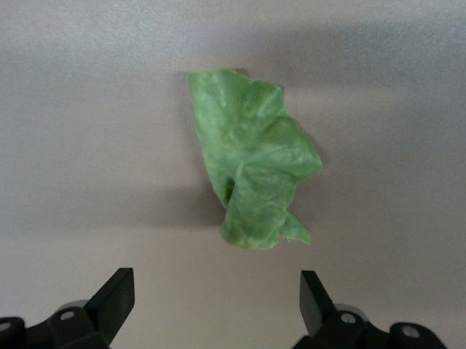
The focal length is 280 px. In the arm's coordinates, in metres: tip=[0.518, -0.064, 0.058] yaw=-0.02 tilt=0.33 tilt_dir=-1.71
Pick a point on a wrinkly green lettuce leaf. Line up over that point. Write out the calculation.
Wrinkly green lettuce leaf: at (258, 153)
Where the gripper would land: (225, 222)
Gap right in the image ≈ 0.024 m
Gap up in the image ≈ 0.066 m
Image right, in the arm's axes = (cos(yaw), sin(yaw)) = (cos(-0.02), sin(-0.02)) = (1.000, -0.020)
Image up, in the arm's axes = (-sin(yaw), cos(yaw)) = (0.020, 1.000)
Move = gap right × image right + gap up × image up = 0.024 × (1.000, -0.020) + 0.066 × (0.020, 1.000) = (0.025, 0.066) m
Goal = tip + move = (0.518, -0.064) + (0.025, 0.066) = (0.543, 0.002) m
Distance to move = √(0.025² + 0.066²) = 0.071 m
Lined up before moving (within 0.02 m)? 0.071 ≥ 0.02, so no
